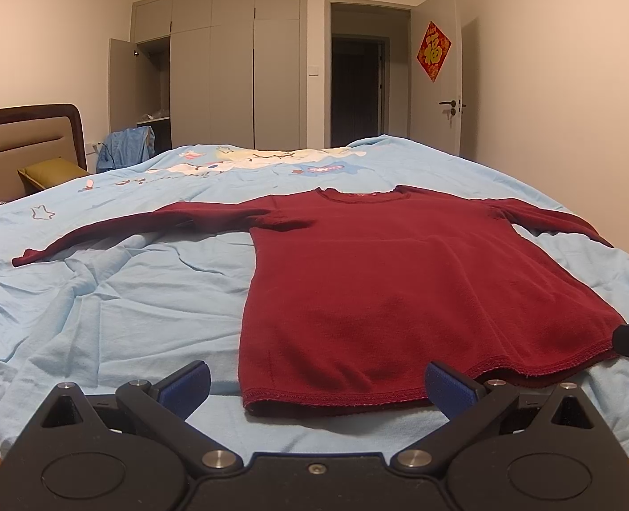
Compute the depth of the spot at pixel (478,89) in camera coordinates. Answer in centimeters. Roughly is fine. Around 238 cm
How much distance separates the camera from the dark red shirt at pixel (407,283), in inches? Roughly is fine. Around 12 in
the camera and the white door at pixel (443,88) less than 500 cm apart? Yes
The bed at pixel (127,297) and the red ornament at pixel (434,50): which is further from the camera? The red ornament
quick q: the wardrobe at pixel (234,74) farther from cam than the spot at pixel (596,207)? Yes
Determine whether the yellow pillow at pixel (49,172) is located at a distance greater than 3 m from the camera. No
